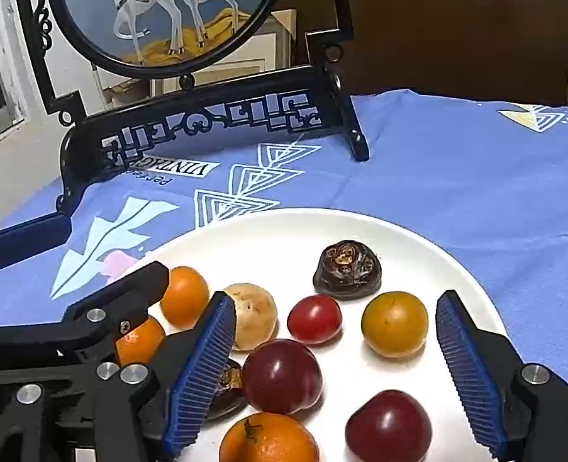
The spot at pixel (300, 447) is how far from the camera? The distance from the camera to the spot at pixel (300, 447) is 5.7 in.
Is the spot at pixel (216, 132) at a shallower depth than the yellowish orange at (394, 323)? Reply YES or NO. NO
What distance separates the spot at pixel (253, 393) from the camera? Relative to the camera, the spot at pixel (253, 393) sits at a depth of 6.9 in.
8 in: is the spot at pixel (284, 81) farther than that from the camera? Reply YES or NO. YES
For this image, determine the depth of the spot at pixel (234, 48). The spot at pixel (234, 48) lies at roughly 16.0 in from the camera.
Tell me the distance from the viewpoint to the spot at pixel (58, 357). The distance between the camera and the spot at pixel (58, 357) comes out to 3.9 in.
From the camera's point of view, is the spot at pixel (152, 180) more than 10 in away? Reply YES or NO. YES
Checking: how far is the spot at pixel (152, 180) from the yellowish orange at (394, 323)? Taking depth into account, the spot at pixel (152, 180) and the yellowish orange at (394, 323) are 14.6 in apart.
